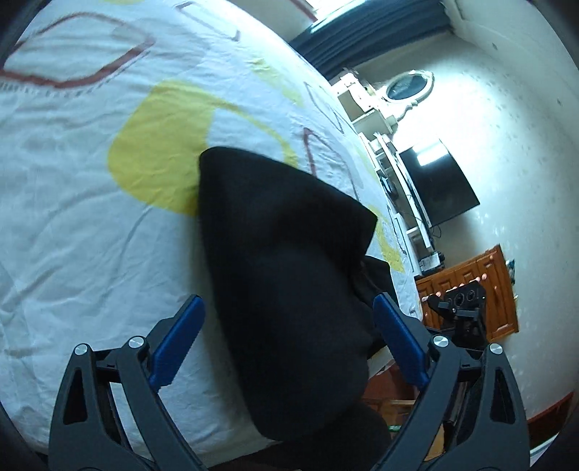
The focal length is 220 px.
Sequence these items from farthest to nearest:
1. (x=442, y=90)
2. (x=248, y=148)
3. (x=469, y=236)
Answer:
(x=442, y=90)
(x=469, y=236)
(x=248, y=148)

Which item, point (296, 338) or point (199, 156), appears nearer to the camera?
point (296, 338)

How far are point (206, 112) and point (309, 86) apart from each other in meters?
0.74

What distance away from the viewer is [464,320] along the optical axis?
0.19 meters

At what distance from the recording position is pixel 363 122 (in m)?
2.09

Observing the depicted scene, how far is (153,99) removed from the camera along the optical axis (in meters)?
0.17

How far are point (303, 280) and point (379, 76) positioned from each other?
3549 mm

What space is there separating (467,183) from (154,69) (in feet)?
6.71

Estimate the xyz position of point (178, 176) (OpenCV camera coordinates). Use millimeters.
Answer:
(-93, -49, 168)

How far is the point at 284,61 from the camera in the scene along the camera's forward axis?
700 mm

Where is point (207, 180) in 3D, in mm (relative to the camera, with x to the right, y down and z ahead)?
(-64, -42, 165)

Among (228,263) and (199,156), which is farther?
(199,156)

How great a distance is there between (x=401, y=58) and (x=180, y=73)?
364.6 centimetres

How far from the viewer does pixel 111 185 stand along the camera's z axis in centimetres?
11.6

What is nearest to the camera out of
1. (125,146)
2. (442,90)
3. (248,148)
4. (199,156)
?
(125,146)

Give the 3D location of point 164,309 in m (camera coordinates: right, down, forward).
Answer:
(-0.080, 0.048, 0.121)

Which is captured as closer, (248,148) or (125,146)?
(125,146)

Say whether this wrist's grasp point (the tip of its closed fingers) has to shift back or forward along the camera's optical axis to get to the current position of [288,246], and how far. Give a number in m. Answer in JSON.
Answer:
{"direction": "forward", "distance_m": 0.052}

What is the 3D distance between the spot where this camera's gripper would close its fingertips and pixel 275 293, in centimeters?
2.0

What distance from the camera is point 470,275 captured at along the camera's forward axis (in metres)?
1.14

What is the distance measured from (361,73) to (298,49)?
1.04 metres

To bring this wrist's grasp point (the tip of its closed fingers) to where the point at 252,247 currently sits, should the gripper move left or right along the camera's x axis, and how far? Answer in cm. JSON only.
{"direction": "left", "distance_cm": 2.6}

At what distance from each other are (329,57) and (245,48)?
8.804 ft

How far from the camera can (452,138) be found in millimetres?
1710

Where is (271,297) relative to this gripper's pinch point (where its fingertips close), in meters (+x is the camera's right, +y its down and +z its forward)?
(-0.011, 0.008, 0.014)

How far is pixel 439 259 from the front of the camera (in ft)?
4.94

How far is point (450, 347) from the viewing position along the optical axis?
62 millimetres
